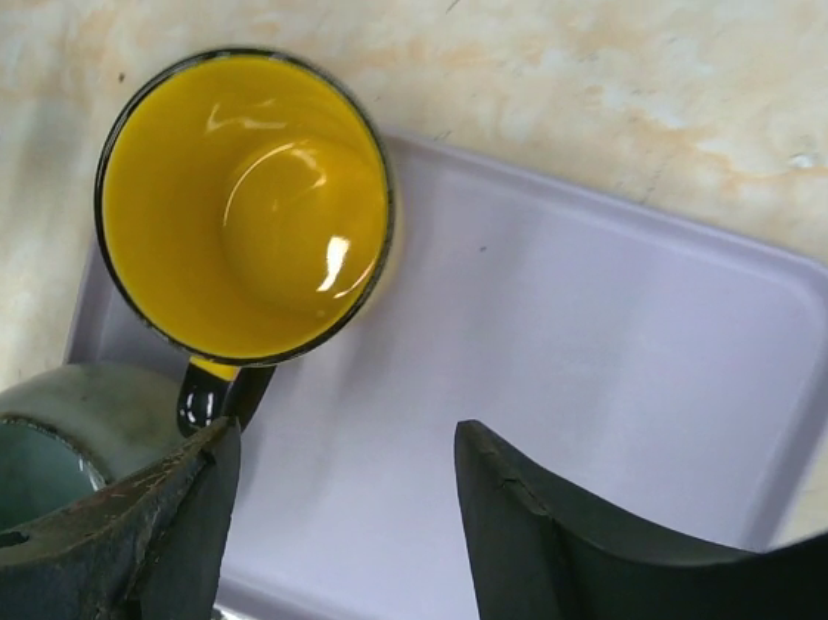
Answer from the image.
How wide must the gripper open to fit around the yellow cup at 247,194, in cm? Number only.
8.6
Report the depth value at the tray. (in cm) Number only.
23.4
